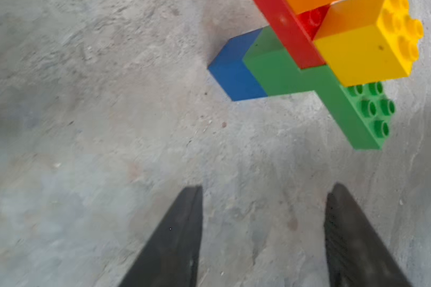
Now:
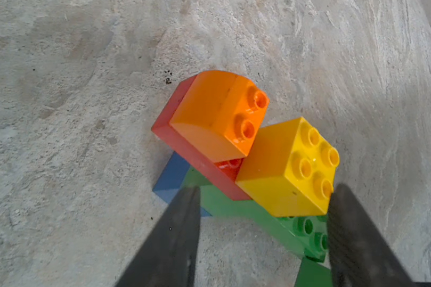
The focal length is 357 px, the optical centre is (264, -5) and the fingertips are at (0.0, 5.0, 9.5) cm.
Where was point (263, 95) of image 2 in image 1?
out of view
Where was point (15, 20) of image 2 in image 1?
out of view
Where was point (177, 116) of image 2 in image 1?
out of view
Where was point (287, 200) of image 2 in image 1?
[368, 60]
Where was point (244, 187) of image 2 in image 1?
[321, 47]
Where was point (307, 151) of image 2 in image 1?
[396, 13]
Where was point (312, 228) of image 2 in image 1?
[375, 112]
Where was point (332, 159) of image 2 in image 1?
[418, 27]
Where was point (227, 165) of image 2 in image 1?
[308, 21]
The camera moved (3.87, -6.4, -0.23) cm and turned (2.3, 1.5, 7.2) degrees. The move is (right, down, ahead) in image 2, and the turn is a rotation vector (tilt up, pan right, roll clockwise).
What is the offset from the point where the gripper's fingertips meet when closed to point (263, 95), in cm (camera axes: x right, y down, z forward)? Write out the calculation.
Match in image 1: out of view, so can't triangulate
Depth by eye ≈ 18.0 cm
Right of the camera ≈ 0.0 cm
Down from the camera ≈ 4.7 cm
Offset = (right, down, depth) - fingertips = (0.0, 4.7, 18.0) - (0.0, 5.0, 9.5) = (0.0, -0.3, 8.5) cm
Between the fingers? no
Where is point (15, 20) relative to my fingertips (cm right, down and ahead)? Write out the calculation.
Match in image 1: out of view, so can't triangulate
Depth by eye ≈ 22.9 cm
Right of the camera = (x - centre x) * depth / focal length = (15 - 264) * 22.9 / 357 = -16.0 cm
Down from the camera = (y - centre y) * depth / focal length = (20 - (-5)) * 22.9 / 357 = 1.6 cm
Offset = (right, down, depth) - fingertips = (-16.0, 1.6, 22.9) - (0.0, 5.0, 9.5) = (-16.0, -3.4, 13.4) cm
Between the fingers? no
